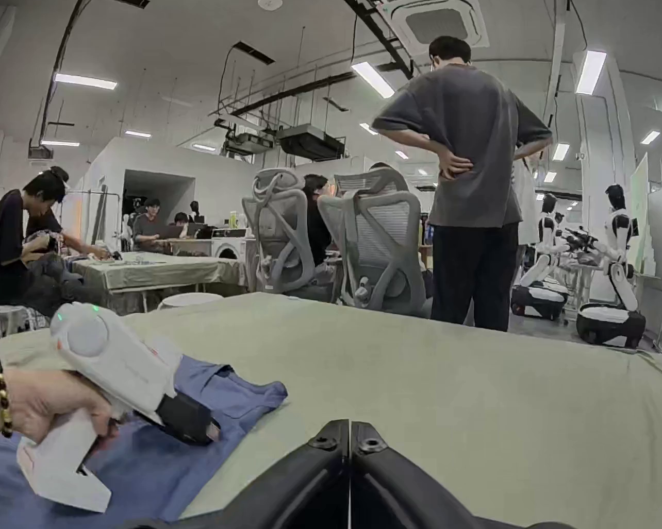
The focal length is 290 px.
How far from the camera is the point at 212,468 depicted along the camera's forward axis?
25.2 cm

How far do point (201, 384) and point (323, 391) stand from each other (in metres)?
0.209

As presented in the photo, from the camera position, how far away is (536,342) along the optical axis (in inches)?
27.86

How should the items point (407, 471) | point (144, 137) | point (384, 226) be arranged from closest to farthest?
point (407, 471) → point (384, 226) → point (144, 137)

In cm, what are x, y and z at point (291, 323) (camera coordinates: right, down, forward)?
(-12.1, 17.6, 86.4)

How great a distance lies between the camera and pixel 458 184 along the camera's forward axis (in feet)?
3.030

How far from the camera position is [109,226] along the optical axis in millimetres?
4925

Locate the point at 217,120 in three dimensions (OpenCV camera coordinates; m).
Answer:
(-2.846, -3.600, 6.486)

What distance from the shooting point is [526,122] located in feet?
3.040

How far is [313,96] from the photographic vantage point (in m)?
6.949

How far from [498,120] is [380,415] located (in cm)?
101.2

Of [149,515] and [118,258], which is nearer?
[149,515]

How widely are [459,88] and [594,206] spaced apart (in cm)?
510.5

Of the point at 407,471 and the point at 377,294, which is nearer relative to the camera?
the point at 407,471

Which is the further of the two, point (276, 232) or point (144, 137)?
point (144, 137)

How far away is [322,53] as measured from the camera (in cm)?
529.2

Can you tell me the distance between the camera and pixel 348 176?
120.9 centimetres

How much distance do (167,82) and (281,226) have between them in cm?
670.3

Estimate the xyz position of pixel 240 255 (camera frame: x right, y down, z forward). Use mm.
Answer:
(-878, -94, 2776)

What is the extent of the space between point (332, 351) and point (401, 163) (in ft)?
21.161

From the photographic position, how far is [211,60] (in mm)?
5233

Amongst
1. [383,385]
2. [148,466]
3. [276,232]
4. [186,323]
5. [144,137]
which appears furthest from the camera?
[144,137]

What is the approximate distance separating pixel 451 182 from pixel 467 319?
51.1 centimetres
